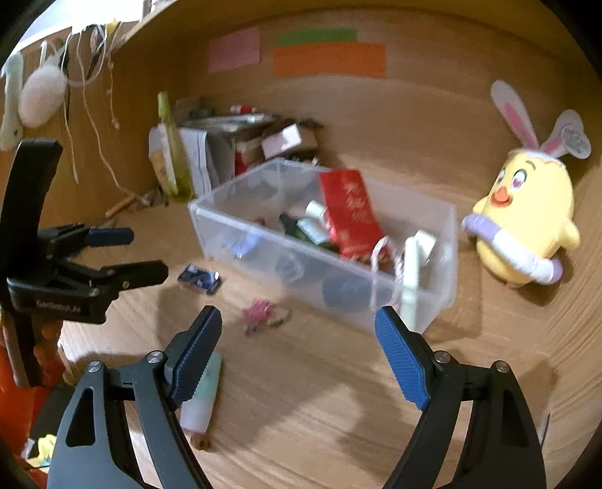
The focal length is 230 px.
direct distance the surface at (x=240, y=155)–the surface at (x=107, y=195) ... 12.4 inches
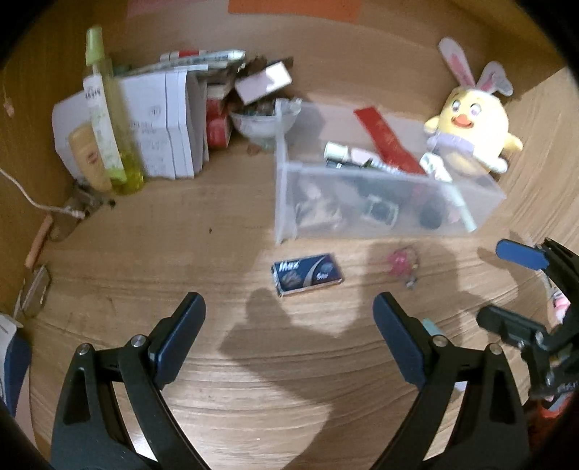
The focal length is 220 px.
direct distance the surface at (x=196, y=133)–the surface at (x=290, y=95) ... 7.5 inches
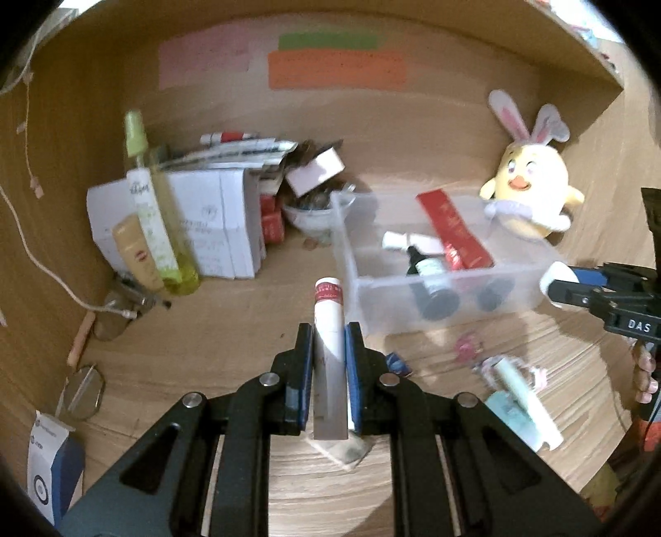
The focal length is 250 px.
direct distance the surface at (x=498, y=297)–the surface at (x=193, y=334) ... 12.4 inches
